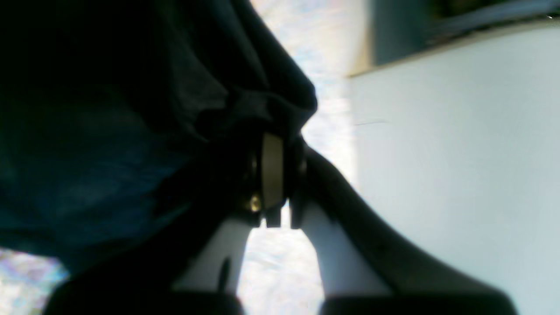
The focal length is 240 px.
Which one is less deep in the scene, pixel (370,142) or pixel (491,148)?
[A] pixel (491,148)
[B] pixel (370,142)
[A]
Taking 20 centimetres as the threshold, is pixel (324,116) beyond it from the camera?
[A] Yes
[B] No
[A]
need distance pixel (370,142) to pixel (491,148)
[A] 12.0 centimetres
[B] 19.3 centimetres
[B]
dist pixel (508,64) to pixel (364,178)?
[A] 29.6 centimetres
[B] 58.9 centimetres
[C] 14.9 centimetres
[A]
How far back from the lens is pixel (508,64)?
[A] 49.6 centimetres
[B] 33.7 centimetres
[B]
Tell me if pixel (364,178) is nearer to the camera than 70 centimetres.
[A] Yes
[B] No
[A]
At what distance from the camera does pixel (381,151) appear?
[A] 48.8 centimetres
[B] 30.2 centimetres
[A]
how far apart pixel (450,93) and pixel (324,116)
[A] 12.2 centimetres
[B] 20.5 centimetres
[B]
